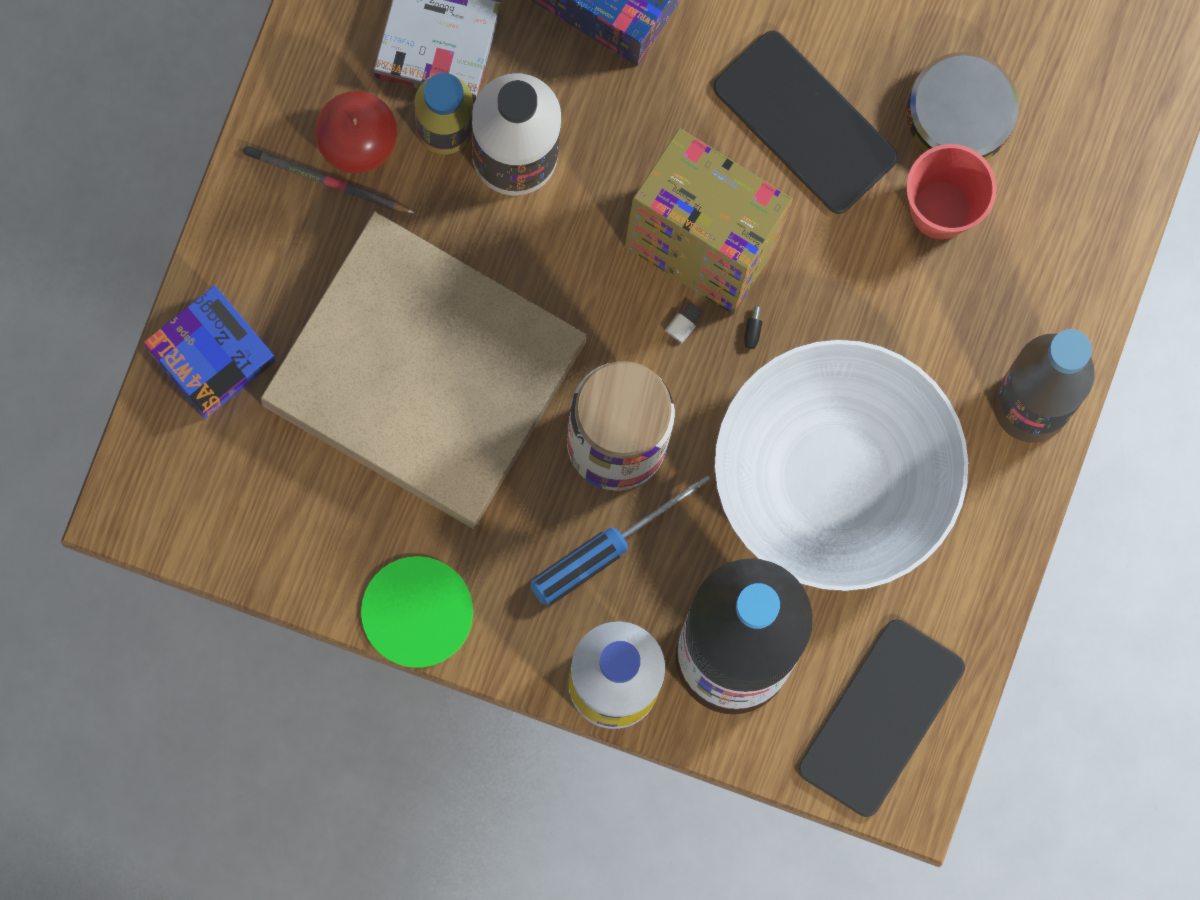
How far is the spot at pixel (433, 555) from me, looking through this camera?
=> Roughly 3.48 metres from the viewpoint.
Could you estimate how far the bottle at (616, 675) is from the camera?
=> It's 3.33 metres away.
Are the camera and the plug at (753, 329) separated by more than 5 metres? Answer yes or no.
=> no
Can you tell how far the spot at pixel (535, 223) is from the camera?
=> About 3.53 metres from the camera.
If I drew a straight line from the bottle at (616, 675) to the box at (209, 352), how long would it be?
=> Best guess: 0.42 metres.
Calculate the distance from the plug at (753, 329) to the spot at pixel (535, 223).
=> Approximately 0.19 metres.
